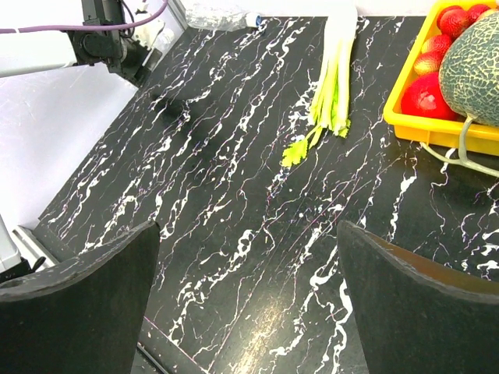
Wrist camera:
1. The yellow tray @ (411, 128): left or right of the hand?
right
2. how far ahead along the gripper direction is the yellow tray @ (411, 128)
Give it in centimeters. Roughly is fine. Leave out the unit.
26
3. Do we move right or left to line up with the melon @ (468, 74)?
right
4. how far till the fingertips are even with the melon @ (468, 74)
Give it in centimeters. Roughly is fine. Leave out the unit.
20
